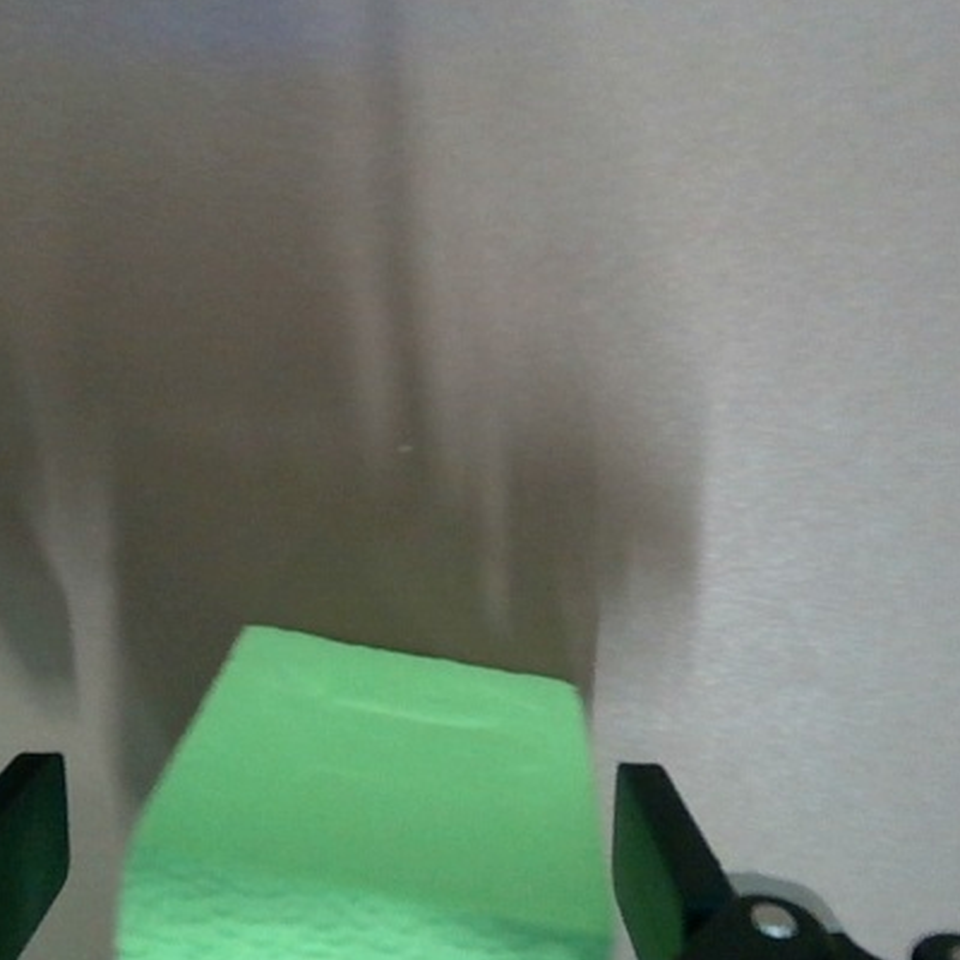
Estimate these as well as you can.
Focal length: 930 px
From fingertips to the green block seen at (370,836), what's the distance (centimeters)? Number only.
4.9

